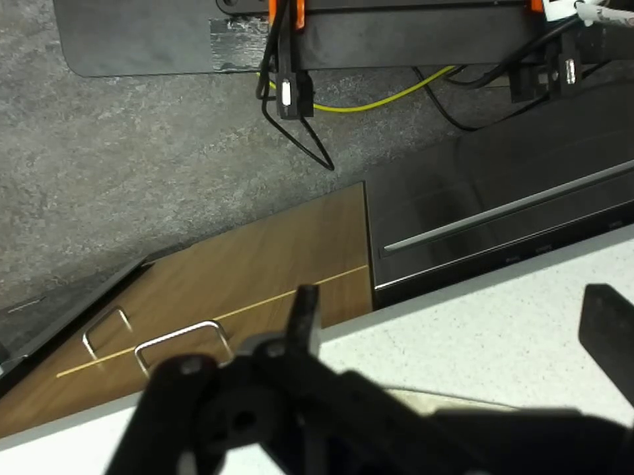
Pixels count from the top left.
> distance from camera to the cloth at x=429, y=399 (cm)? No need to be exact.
43 cm
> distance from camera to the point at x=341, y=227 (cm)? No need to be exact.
81 cm
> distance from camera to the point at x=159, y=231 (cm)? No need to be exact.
134 cm
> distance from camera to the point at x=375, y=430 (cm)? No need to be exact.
8 cm
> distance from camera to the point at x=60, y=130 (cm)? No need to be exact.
128 cm
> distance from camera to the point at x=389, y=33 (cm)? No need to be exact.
40 cm
